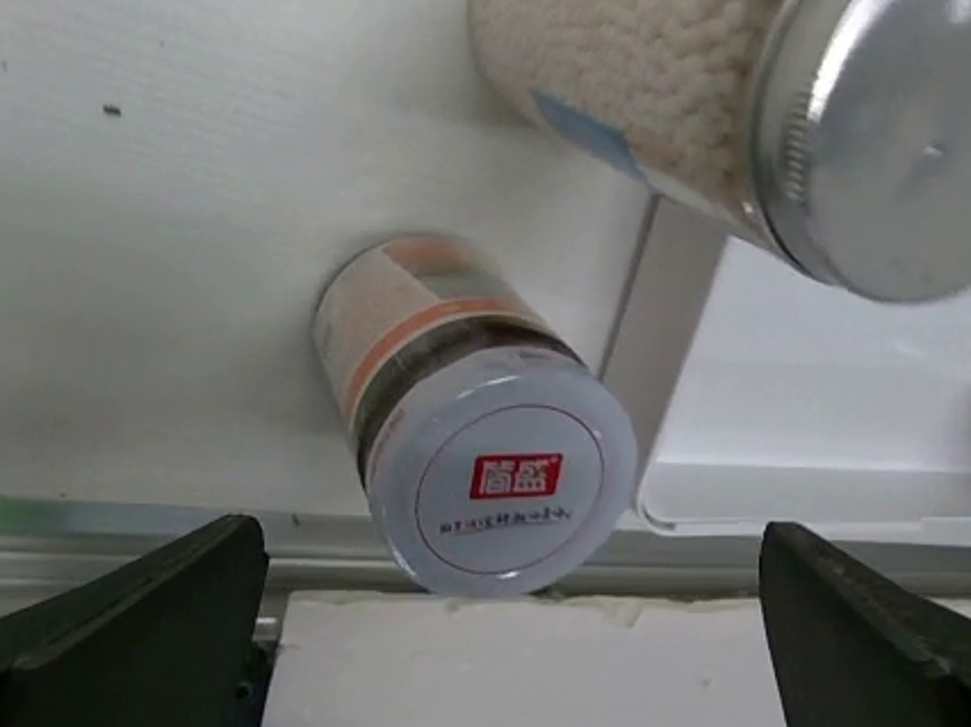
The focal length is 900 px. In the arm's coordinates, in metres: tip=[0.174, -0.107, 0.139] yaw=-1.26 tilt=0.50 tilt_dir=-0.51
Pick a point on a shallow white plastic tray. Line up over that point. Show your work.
Shallow white plastic tray: at (787, 397)
Spot straight below the gripper: (430, 410)
Error right in the image ≈ 0.156 m
Error up in the image ≈ -0.071 m
Image right, in the arm's axes = (cos(yaw), sin(yaw)) = (cos(-1.26), sin(-1.26)) = (0.306, -0.952)
Image up, in the arm's axes = (-sin(yaw), cos(yaw)) = (0.952, 0.306)
Move = error right × image right + error up × image up = 0.156 × (0.306, -0.952) + (-0.071) × (0.952, 0.306) = (-0.020, -0.170) m
Goal = tip + move = (0.174, -0.107) + (-0.020, -0.170) = (0.154, -0.277) m
Length of the move = √((-0.020)² + (-0.170)²) = 0.171 m
Already lined up (within 0.02 m)? 0.171 ≥ 0.02, so no
